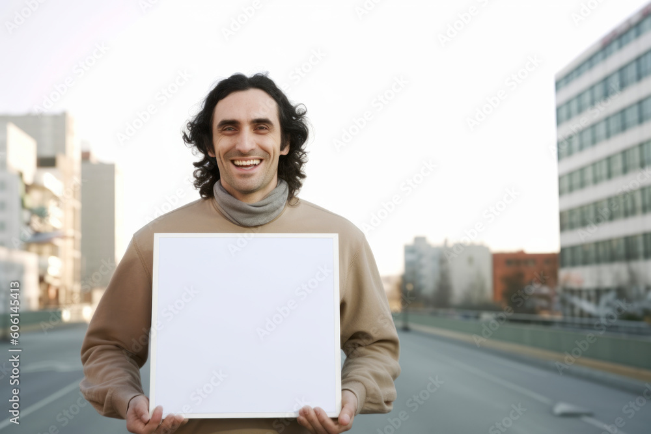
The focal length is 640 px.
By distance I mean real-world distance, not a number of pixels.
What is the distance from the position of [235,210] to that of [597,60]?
58457mm

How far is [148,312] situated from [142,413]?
47 centimetres

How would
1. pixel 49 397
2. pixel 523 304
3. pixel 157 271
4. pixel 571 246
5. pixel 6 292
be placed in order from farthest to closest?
pixel 523 304, pixel 571 246, pixel 6 292, pixel 49 397, pixel 157 271

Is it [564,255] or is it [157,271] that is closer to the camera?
[157,271]

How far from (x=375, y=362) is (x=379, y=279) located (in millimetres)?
381

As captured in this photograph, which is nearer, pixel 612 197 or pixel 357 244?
pixel 357 244

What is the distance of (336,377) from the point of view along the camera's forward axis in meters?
2.34

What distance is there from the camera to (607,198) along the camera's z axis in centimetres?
5484

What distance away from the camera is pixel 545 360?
778 inches

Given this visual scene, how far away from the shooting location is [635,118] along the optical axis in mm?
49219

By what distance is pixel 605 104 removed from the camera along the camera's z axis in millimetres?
53125

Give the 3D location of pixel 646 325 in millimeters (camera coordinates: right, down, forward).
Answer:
(9162, 3088, 18422)

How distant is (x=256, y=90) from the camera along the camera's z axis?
105 inches

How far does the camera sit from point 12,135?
69688 millimetres

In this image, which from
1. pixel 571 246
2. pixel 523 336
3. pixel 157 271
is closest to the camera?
pixel 157 271

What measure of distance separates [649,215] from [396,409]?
141 feet

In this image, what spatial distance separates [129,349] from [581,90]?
200 ft

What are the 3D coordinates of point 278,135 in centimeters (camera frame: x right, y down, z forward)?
(-19, -33, 265)

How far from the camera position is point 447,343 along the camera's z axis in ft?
101

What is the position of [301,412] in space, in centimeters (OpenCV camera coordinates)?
(-9, 68, 225)

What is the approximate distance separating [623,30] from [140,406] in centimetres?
5504

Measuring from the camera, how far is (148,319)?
2.56 meters

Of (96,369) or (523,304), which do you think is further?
(523,304)
